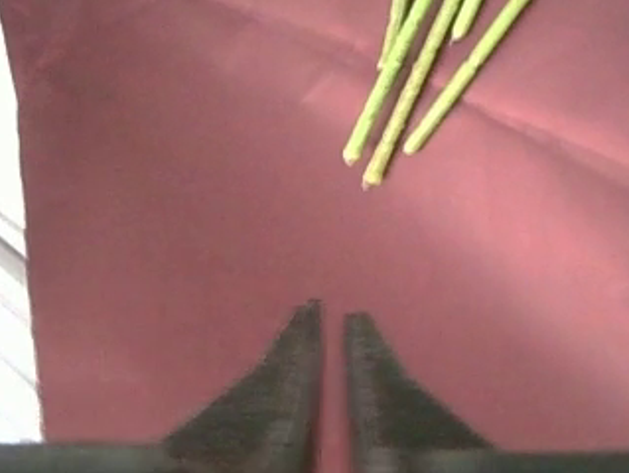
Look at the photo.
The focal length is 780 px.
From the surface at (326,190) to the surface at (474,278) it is 66 millimeters.
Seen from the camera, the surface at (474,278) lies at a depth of 271 millimeters.
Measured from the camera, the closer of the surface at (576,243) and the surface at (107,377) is the surface at (576,243).
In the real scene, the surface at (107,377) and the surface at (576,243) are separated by 233 millimeters, point to point.
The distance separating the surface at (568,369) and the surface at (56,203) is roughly 247 millimeters.
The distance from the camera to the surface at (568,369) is 258 millimeters.
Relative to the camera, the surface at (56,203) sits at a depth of 375 millimeters.
